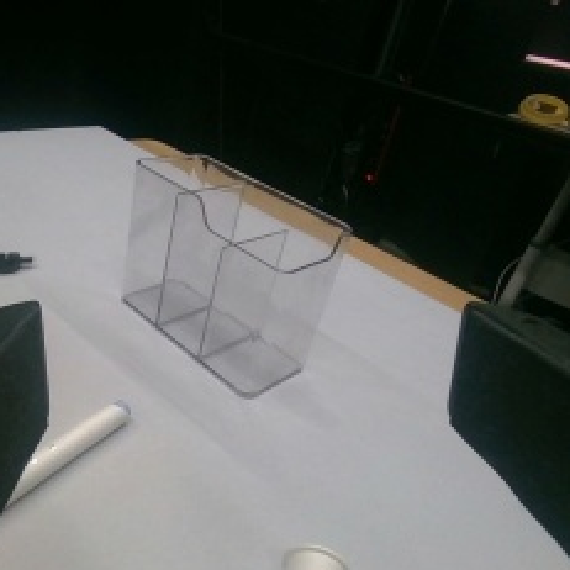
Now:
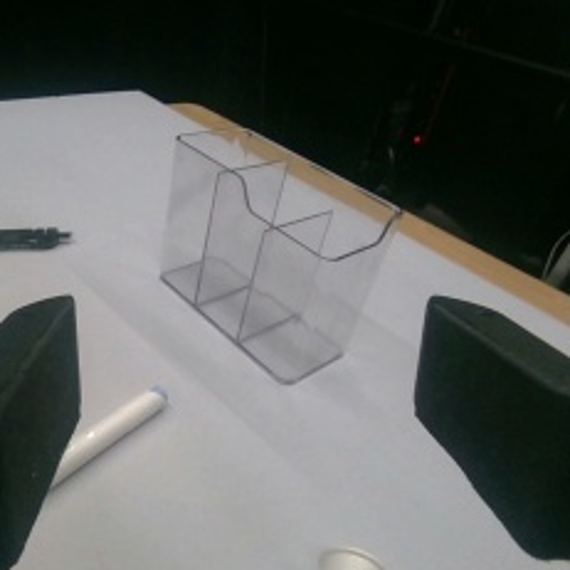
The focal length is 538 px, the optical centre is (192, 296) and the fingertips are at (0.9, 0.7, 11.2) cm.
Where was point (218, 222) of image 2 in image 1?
[178, 242]
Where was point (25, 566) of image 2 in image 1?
out of view
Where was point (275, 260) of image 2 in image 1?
[233, 278]
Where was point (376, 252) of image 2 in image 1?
[328, 267]
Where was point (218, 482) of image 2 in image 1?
[182, 492]
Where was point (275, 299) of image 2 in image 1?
[234, 318]
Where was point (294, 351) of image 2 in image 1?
[254, 367]
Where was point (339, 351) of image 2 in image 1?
[297, 366]
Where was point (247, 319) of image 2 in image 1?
[208, 337]
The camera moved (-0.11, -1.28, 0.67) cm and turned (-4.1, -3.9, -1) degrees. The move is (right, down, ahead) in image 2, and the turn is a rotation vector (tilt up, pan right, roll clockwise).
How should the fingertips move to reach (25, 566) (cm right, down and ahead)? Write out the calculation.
Same point in image 1: out of view, so can't triangulate
Depth by eye: about 20.4 cm
Right of the camera = (x - centre x) * depth / focal length = (25 - 192) * 20.4 / 538 = -6.3 cm
Down from the camera = (y - centre y) * depth / focal length = (566 - 296) * 20.4 / 538 = 10.2 cm
From the fingertips = (right, down, depth) - fingertips = (-6.3, 10.2, 20.4) - (0.9, 0.7, 11.2) = (-7.2, 9.5, 9.2) cm
Would the fingertips close on that exact spot? no
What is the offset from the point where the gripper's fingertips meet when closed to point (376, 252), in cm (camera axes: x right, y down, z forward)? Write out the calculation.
Same point in image 1: (328, 267)
Lens distortion: small
Corrected for the turn = (328, 267) rotated by (4.1, 3.9, 1) degrees = (370, 230)
Disparity in y = 230 - 252 = -22 px
Pixels from centre = 230 - 296 = -66 px
Depth = (focal length * move down - pixels from centre * move ahead) / disparity = (538 * (-1.28) - (-66) * 0.67) / (-22) = (-688.64 - (-44.22)) / (-22) = -644.42 / (-22) = 29.3 cm
Right of the camera = (x - centre x) * depth / focal length = (376 - 192) * 29.3 / 538 = 10.0 cm
Down from the camera = (y - centre y) * depth / focal length = (252 - 296) * 29.3 / 538 = -2.4 cm
From the fingertips = (right, down, depth) - fingertips = (10.0, -2.4, 29.3) - (0.9, 0.7, 11.2) = (9.1, -3.1, 18.1) cm
Would the fingertips close on that exact spot? no
